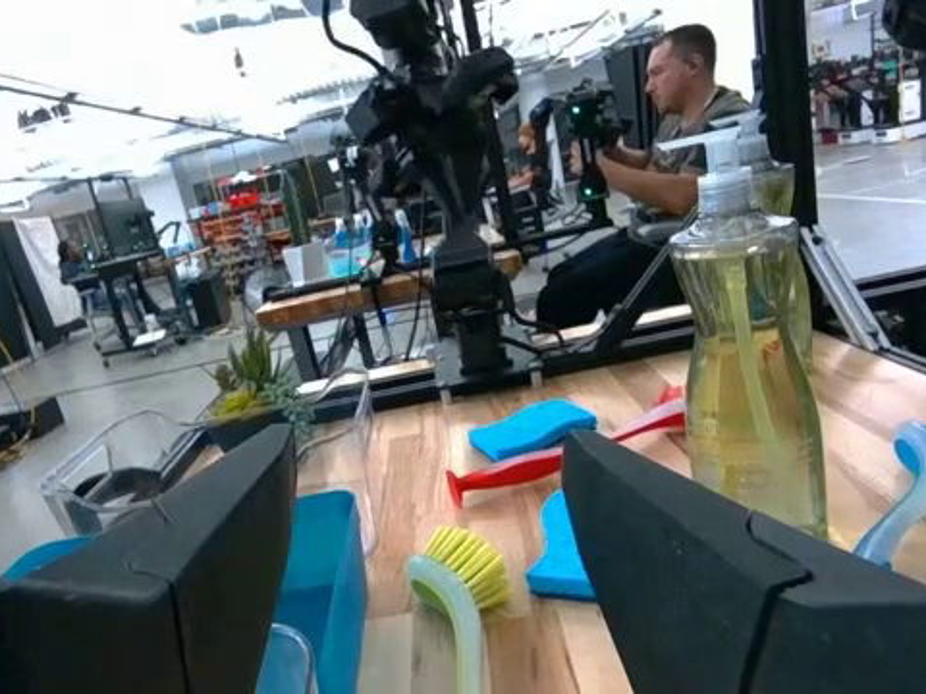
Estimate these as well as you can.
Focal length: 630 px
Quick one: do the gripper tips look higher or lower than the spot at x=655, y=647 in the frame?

The gripper tips are higher in the frame.

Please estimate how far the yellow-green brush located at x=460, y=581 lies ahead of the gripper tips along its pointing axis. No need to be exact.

Still 21cm.

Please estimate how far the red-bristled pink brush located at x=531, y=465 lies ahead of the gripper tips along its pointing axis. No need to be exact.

Still 37cm.

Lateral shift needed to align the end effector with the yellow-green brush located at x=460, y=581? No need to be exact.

About 3cm right.

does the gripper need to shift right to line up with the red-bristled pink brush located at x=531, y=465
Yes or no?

yes

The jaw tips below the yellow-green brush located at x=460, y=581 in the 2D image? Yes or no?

No.

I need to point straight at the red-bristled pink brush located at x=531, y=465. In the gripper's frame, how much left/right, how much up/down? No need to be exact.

You'd move 11cm right and 22cm down.

